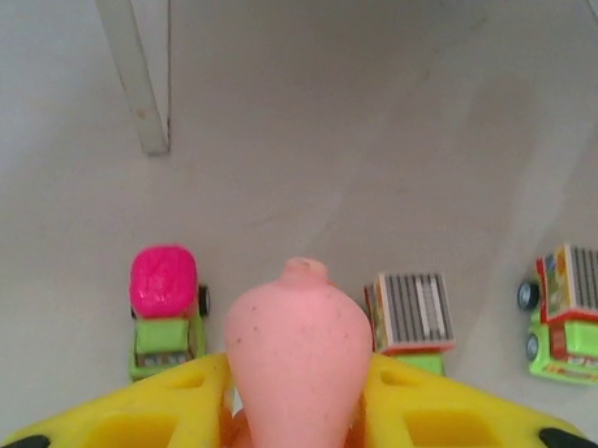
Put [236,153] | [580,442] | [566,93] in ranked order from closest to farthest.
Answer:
1. [580,442]
2. [236,153]
3. [566,93]

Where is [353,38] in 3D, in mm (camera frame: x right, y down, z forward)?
(32, -110, 298)

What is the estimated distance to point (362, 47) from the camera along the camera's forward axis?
29.6 cm

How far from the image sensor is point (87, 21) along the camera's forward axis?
0.29m

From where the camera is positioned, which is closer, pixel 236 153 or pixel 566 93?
pixel 236 153

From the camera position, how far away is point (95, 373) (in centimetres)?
20.9

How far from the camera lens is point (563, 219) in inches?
10.24

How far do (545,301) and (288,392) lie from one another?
180 mm

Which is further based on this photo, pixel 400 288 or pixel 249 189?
pixel 249 189

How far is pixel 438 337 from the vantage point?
0.630 feet

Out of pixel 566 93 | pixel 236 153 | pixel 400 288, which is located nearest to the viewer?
pixel 400 288

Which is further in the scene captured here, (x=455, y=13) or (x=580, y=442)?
(x=455, y=13)

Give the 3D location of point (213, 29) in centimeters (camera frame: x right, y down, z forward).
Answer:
(-5.0, -11.4, 29.2)

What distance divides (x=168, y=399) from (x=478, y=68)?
28.0cm

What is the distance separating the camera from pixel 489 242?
25.1 cm

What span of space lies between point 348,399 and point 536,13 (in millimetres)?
325

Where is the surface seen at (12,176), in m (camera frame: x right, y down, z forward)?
(-0.139, -0.023, 0.241)

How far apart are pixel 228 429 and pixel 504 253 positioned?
0.20m

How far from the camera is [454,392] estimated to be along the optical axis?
0.250 feet

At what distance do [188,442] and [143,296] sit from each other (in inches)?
5.28

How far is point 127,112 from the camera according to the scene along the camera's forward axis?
263mm

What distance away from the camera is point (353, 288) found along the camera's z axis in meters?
0.23
